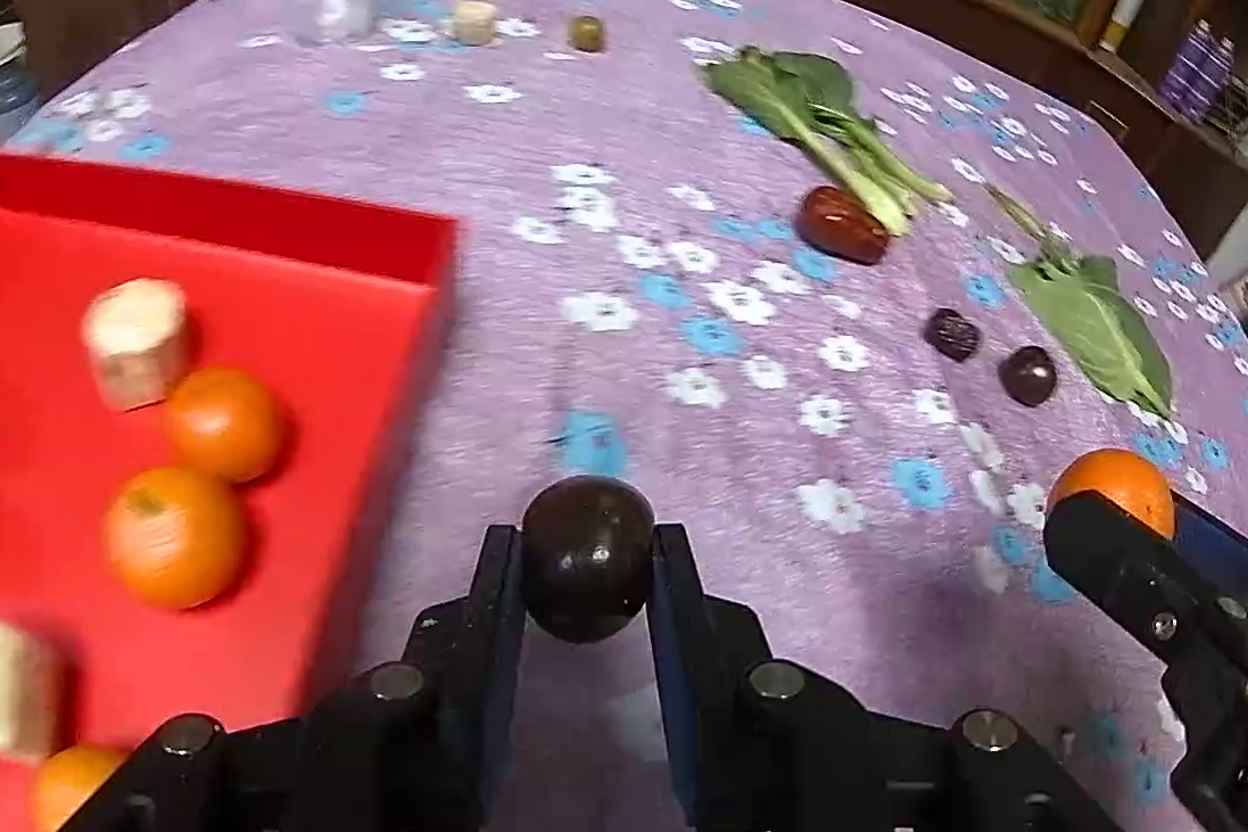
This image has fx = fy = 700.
between the red tray seen at (x=325, y=297) and the dark round plum seen at (x=585, y=574) which is further from camera
Options: the dark round plum | the red tray
the red tray
For my lab report, what is the width of the dark round plum seen at (x=585, y=574)?
Options: 6.1 cm | 2.1 cm | 3.6 cm
2.1 cm
In the actual world, the red tray seen at (x=325, y=297) is how far from the dark round plum seen at (x=585, y=574)?
Options: 15.7 cm | 33.0 cm
15.7 cm
